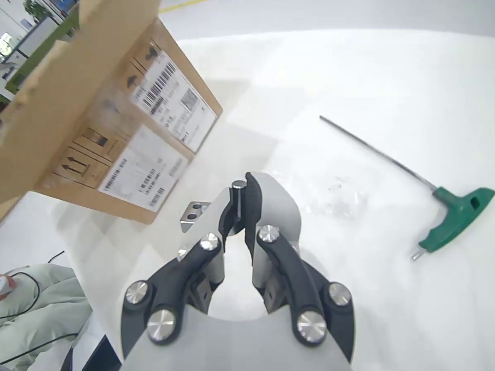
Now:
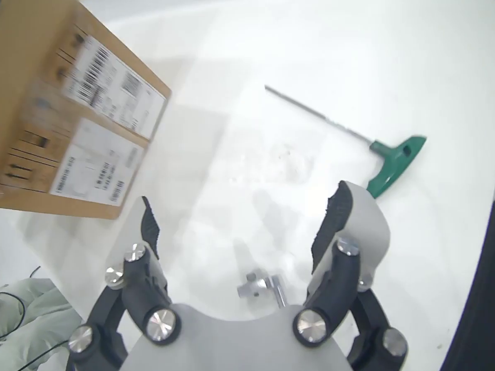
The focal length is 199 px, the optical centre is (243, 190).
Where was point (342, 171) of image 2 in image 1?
[399, 214]
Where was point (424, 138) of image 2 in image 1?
[493, 192]
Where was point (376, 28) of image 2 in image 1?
[440, 72]
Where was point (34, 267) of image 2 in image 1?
[55, 253]
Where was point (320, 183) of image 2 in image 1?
[373, 224]
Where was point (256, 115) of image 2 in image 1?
[306, 143]
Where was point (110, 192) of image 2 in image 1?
[151, 197]
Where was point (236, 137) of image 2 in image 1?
[283, 162]
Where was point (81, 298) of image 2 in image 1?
[100, 297]
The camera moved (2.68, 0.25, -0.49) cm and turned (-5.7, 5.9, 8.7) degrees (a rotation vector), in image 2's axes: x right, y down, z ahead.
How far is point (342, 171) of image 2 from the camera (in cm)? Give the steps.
Match in image 1: (399, 214)
Lens distortion: too large to triangulate
Depth ≈ 20.4 cm
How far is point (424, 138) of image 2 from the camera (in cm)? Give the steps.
Match in image 1: (493, 192)
Lens distortion: too large to triangulate
Depth ≈ 16.9 cm
